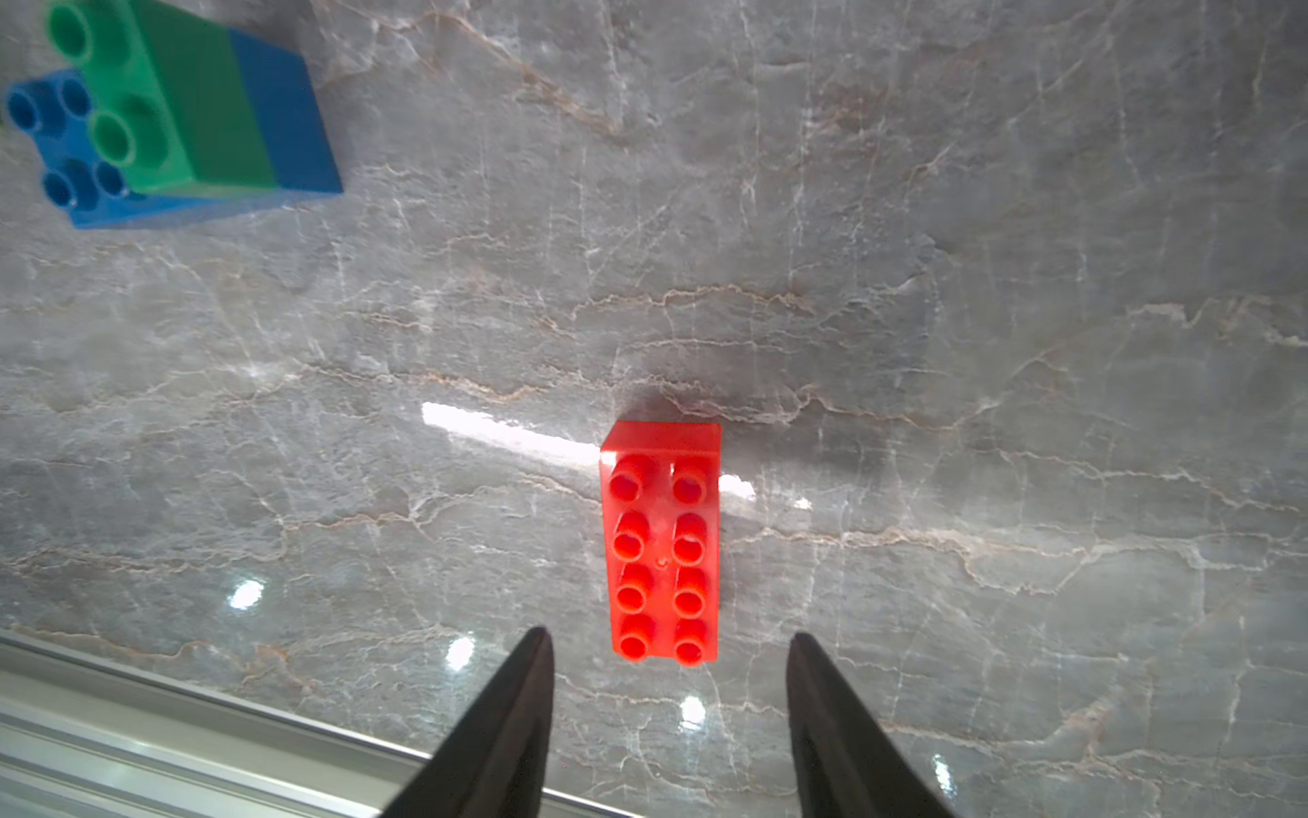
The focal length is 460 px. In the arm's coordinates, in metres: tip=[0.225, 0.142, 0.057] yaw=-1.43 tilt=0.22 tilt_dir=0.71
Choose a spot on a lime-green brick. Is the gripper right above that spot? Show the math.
Lime-green brick: at (174, 126)
Where the gripper would land: (681, 566)
Error right in the picture ≈ -0.099 m
Error up in the picture ≈ 0.097 m
Picture right, in the arm's axes = (cos(yaw), sin(yaw)) = (cos(-1.43), sin(-1.43)) = (0.140, -0.990)
Picture up, in the arm's axes = (-sin(yaw), cos(yaw)) = (0.990, 0.140)
Move = error right * picture right + error up * picture up = -0.099 * (0.140, -0.990) + 0.097 * (0.990, 0.140) = (0.082, 0.112) m
Goal = tip + move = (0.225, 0.142) + (0.082, 0.112) = (0.307, 0.254) m
Distance to move = sqrt(0.082^2 + 0.112^2) = 0.139 m
Lined up (within 0.02 m)? 0.139 >= 0.02, so no
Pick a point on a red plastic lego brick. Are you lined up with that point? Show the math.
Red plastic lego brick: at (661, 461)
Where the gripper would land: (681, 566)
Error right in the picture ≈ -0.006 m
Error up in the picture ≈ 0.027 m
Picture right, in the arm's axes = (cos(yaw), sin(yaw)) = (cos(-1.43), sin(-1.43)) = (0.140, -0.990)
Picture up, in the arm's axes = (-sin(yaw), cos(yaw)) = (0.990, 0.140)
Move = error right * picture right + error up * picture up = -0.006 * (0.140, -0.990) + 0.027 * (0.990, 0.140) = (0.026, 0.010) m
Goal = tip + move = (0.225, 0.142) + (0.026, 0.010) = (0.251, 0.152) m
Distance to move = sqrt(0.026^2 + 0.010^2) = 0.028 m
Lined up (within 0.02 m)? 0.028 >= 0.02, so no
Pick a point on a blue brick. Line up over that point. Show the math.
Blue brick: at (274, 75)
Where the gripper would land: (681, 566)
Error right in the picture ≈ -0.102 m
Error up in the picture ≈ 0.113 m
Picture right, in the arm's axes = (cos(yaw), sin(yaw)) = (cos(-1.43), sin(-1.43)) = (0.140, -0.990)
Picture up, in the arm's axes = (-sin(yaw), cos(yaw)) = (0.990, 0.140)
Move = error right * picture right + error up * picture up = -0.102 * (0.140, -0.990) + 0.113 * (0.990, 0.140) = (0.098, 0.117) m
Goal = tip + move = (0.225, 0.142) + (0.098, 0.117) = (0.323, 0.259) m
Distance to move = sqrt(0.098^2 + 0.117^2) = 0.153 m
Lined up already (within 0.02 m)? 0.153 >= 0.02, so no
